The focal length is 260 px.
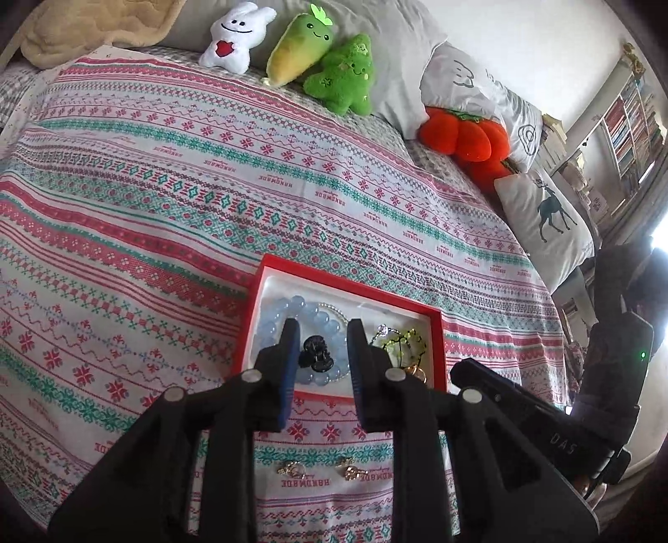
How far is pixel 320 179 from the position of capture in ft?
1.023

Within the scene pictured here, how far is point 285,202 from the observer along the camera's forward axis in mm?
275

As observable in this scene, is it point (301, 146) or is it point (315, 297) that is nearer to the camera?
point (315, 297)

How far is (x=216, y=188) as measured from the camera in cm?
23.3

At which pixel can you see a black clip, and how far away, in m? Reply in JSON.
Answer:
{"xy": [315, 355], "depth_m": 0.162}

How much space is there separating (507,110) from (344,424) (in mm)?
1110

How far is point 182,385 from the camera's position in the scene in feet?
0.484

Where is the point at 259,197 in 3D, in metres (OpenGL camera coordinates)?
(-0.066, 0.069, -0.258)

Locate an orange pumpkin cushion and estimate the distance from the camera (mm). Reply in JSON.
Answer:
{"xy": [464, 138], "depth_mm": 594}

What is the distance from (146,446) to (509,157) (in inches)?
44.89

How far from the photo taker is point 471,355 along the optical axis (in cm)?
29.6

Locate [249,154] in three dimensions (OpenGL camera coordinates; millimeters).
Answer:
(-90, 134, -288)

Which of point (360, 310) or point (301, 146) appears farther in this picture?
point (301, 146)

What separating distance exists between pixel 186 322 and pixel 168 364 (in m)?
0.038

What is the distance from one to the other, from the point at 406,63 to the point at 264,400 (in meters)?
0.740

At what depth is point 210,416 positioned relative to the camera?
0.061 m

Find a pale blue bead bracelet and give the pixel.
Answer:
(267,330)

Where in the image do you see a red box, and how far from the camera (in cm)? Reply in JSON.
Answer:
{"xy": [351, 288], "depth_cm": 20.6}

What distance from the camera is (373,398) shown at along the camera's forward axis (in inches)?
2.81

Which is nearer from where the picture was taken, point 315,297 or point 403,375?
point 403,375

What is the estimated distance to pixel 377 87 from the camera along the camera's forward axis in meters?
0.513
